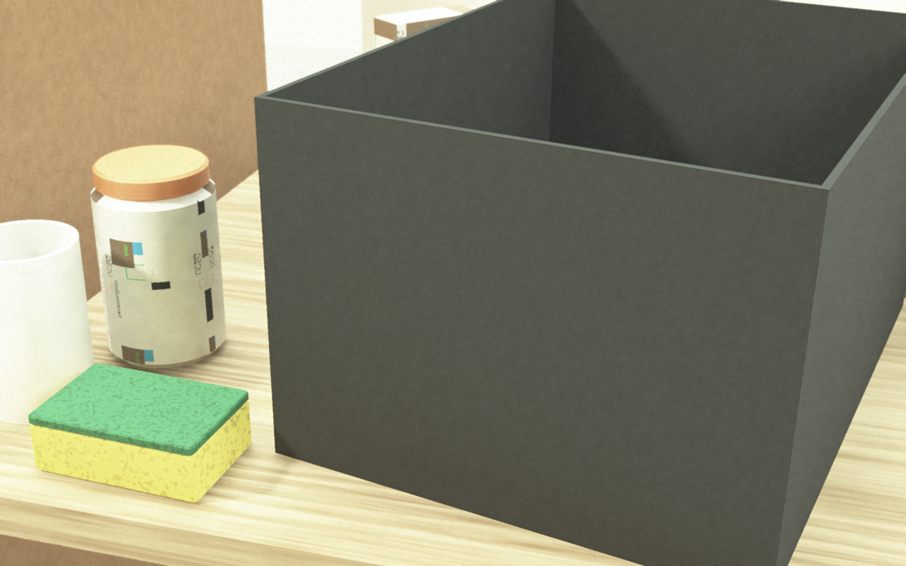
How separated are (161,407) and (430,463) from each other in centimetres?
16.2

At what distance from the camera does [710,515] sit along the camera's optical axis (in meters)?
0.613

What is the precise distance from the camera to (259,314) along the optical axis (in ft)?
3.006

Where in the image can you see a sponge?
(141, 431)

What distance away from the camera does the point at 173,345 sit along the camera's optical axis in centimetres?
82.6

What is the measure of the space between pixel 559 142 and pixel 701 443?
0.465 m

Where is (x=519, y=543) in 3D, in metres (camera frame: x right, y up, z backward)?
(0.036, -0.140, -0.660)

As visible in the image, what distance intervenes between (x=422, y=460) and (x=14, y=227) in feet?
1.015

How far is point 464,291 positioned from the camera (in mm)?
633

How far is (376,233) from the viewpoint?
64.6 cm

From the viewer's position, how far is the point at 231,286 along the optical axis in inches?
37.89

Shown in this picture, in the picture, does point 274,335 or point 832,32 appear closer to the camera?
point 274,335

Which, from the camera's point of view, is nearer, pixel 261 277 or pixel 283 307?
pixel 283 307

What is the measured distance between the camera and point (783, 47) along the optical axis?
0.907 metres

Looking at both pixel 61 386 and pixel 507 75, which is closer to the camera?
pixel 61 386

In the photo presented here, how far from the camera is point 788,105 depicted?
0.921 meters

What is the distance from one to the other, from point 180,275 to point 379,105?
0.579 ft

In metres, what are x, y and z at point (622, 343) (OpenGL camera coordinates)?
(0.083, -0.030, -0.601)
